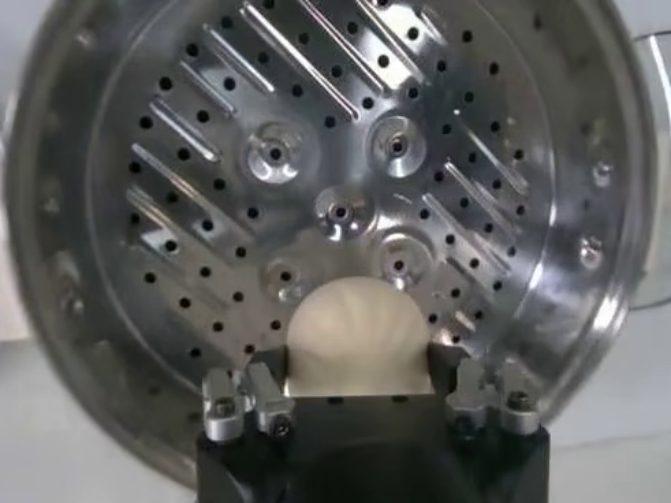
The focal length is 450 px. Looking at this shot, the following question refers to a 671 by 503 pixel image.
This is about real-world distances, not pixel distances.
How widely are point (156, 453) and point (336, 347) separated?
0.329 feet

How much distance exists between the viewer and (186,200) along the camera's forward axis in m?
0.260

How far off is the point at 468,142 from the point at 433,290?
0.093 m

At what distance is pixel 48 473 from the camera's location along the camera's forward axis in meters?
0.442

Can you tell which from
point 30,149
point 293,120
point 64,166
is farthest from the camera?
point 293,120

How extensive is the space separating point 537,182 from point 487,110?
53mm

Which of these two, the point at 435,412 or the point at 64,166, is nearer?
the point at 435,412

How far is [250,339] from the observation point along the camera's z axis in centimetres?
28.5

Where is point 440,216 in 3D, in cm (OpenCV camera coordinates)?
(6.5, -2.1, 27.6)

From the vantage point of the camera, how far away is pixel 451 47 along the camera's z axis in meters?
0.259

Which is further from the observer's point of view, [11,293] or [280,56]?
[280,56]

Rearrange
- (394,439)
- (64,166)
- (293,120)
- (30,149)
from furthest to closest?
(293,120) > (64,166) > (30,149) > (394,439)

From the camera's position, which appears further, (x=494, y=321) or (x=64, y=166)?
(x=494, y=321)

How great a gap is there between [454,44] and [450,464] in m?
0.225

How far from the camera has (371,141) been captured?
0.267 meters

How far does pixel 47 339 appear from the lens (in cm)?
19.5

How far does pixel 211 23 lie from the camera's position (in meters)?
0.240

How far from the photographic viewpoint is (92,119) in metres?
0.226

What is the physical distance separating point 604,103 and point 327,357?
0.187 m

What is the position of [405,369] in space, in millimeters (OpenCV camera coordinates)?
(36, 62, 233)

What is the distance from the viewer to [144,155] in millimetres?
250

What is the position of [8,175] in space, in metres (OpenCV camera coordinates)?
(-0.128, -0.030, 0.179)

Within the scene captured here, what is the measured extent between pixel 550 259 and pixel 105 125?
0.262 meters
